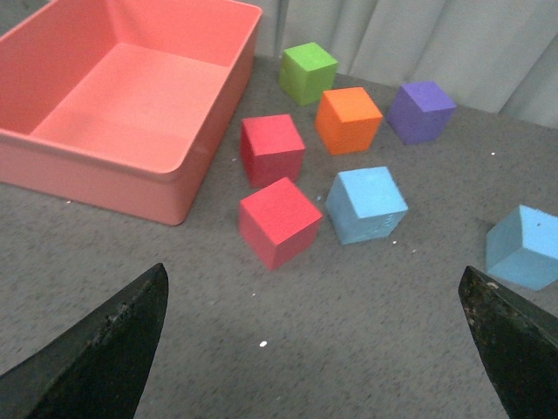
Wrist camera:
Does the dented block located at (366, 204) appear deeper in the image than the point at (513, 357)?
yes
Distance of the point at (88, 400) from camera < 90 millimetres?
yes
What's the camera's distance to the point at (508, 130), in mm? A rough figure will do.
574 millimetres
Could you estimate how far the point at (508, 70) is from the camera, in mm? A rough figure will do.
535 millimetres
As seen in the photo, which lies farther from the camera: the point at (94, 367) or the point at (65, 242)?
the point at (65, 242)
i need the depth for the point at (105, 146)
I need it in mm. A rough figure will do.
436 millimetres
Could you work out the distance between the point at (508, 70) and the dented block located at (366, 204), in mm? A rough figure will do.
387 millimetres
